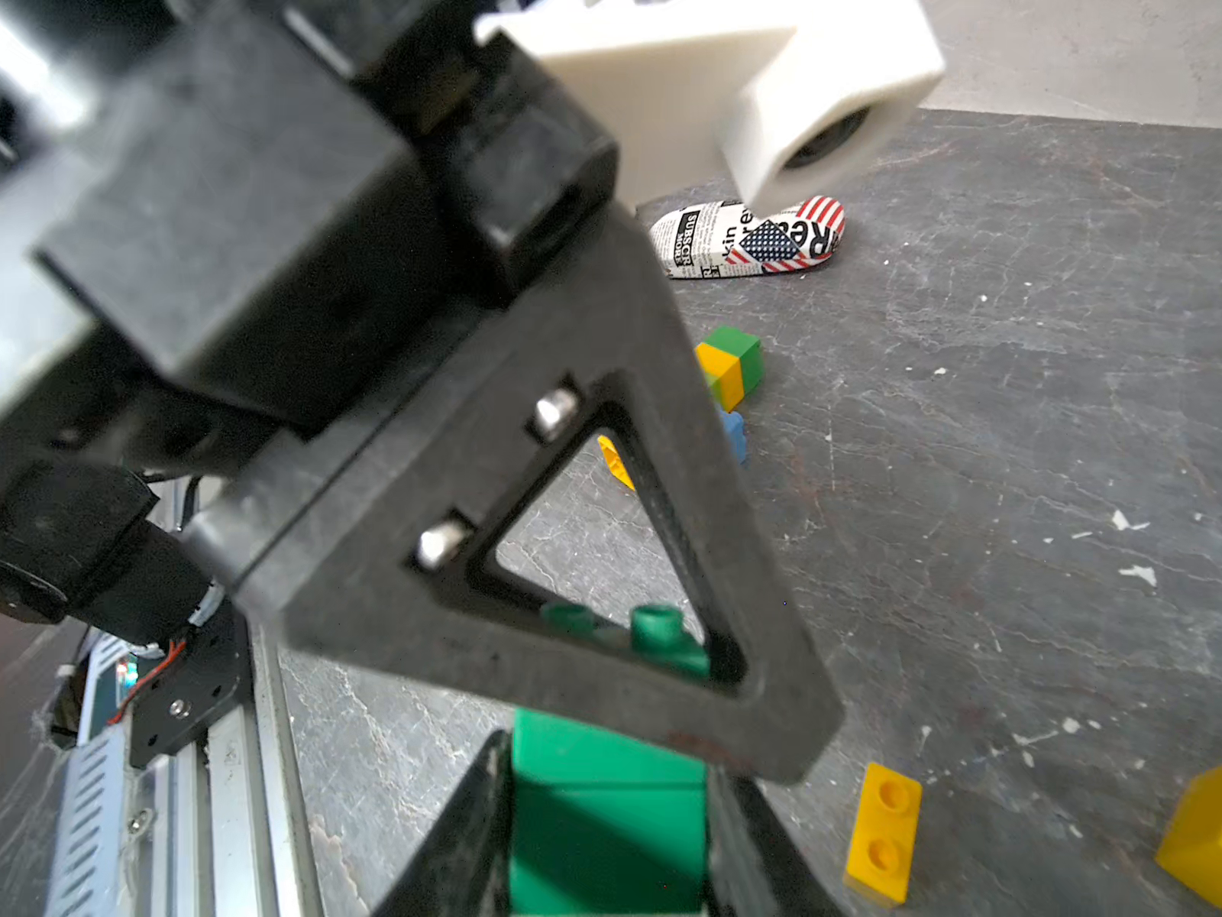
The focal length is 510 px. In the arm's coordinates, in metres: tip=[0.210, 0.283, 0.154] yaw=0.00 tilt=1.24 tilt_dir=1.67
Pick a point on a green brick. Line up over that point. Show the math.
Green brick: at (605, 834)
Where the gripper would land: (617, 752)
Offset right in the image ≈ 0.002 m
Offset up in the image ≈ -0.014 m
Image right, in the arm's axes = (cos(yaw), sin(yaw)) = (cos(0.00), sin(0.00)) = (1.000, 0.000)
Image up, in the arm's axes = (-sin(yaw), cos(yaw)) = (0.000, 1.000)
Move = offset right × image right + offset up × image up = 0.002 × (1.000, 0.000) + (-0.014) × (0.000, 1.000) = (0.002, -0.014) m
Target = tip + move = (0.210, 0.283) + (0.002, -0.014) = (0.212, 0.269) m
Length of the move = √(0.002² + (-0.014)²) = 0.014 m
Lined up before moving (within 0.02 m)? 0.014 < 0.02, so yes
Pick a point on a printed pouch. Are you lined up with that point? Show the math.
Printed pouch: at (754, 238)
Where the gripper would land: (617, 752)
Offset right in the image ≈ 0.081 m
Offset up in the image ≈ 0.355 m
Image right, in the arm's axes = (cos(yaw), sin(yaw)) = (cos(0.00), sin(0.00)) = (1.000, 0.000)
Image up, in the arm's axes = (-sin(yaw), cos(yaw)) = (0.000, 1.000)
Move = offset right × image right + offset up × image up = 0.081 × (1.000, 0.000) + 0.355 × (0.000, 1.000) = (0.081, 0.355) m
Target = tip + move = (0.210, 0.283) + (0.081, 0.355) = (0.291, 0.638) m
Length of the move = √(0.081² + 0.355²) = 0.364 m
Lined up (within 0.02 m)? 0.364 ≥ 0.02, so no
